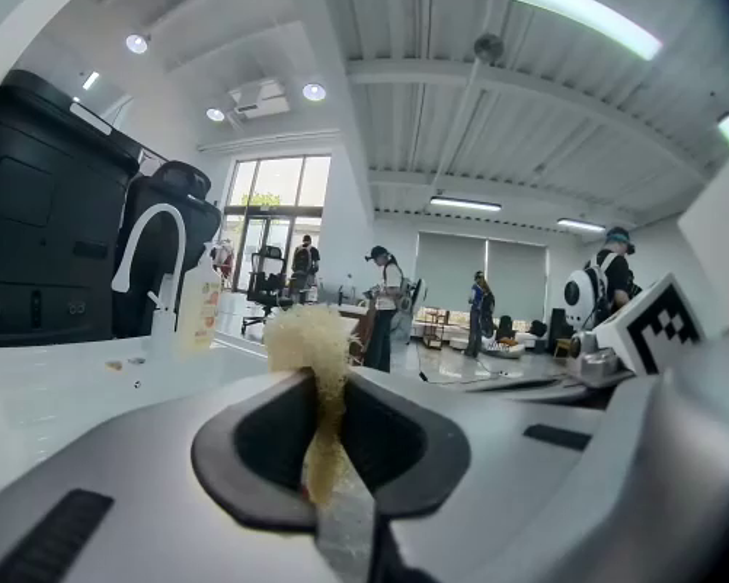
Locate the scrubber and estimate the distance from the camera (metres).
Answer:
[309,336], 0.095 metres

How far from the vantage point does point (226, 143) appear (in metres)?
4.384

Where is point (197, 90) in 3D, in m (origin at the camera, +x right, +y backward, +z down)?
(-3.873, -2.963, -4.847)

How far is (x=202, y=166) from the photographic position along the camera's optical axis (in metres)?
4.443

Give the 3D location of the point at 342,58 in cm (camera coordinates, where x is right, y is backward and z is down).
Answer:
(-7.6, -109.8, -171.9)

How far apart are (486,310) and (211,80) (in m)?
7.766

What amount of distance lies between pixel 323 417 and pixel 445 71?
2.151 metres

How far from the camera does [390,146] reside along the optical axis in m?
2.588

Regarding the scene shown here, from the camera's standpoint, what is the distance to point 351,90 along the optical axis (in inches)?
55.99

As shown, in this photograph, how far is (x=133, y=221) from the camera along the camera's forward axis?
49.8cm

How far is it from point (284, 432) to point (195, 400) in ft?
0.120

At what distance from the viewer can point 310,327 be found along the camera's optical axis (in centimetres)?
9.8

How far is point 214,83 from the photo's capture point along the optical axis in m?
2.946

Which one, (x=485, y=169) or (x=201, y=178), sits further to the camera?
(x=485, y=169)

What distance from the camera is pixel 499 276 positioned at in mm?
5080

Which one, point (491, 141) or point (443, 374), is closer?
point (491, 141)

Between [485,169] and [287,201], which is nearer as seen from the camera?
[485,169]

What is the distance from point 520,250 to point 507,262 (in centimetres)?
48.8
